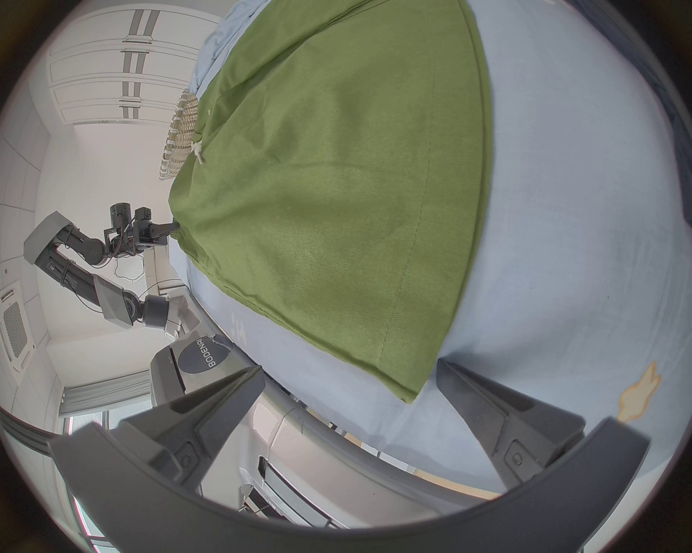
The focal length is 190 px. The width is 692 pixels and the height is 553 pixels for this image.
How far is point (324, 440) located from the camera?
0.385ft

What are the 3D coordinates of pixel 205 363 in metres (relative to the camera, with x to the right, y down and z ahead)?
(-0.168, 0.105, 0.181)

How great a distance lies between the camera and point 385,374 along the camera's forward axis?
8.7 cm

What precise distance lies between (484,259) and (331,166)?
85 mm

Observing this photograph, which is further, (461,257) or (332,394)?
(332,394)

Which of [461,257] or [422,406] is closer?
[461,257]

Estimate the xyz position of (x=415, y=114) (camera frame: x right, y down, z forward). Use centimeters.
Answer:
(3.1, -7.1, 6.3)

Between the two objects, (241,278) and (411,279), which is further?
(241,278)

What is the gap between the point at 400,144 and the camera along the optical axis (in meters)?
0.069

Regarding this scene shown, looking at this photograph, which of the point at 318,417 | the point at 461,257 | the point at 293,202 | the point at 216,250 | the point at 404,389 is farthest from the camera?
the point at 216,250

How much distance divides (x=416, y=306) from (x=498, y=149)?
0.236 feet

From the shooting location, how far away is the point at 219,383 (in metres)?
0.063

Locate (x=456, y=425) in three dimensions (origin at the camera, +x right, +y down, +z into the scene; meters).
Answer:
(0.058, 0.077, 0.072)

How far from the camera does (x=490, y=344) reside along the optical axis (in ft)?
0.204

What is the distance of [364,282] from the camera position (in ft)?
0.271

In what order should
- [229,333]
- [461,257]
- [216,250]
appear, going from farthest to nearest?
[229,333]
[216,250]
[461,257]

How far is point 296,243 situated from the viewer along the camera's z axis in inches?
4.00

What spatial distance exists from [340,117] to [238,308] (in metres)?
0.208

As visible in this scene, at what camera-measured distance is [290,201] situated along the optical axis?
0.107m

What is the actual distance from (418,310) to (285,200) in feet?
0.324

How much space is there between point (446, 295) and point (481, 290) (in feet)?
0.051

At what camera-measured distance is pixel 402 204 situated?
72mm

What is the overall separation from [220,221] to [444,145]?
7.33 inches
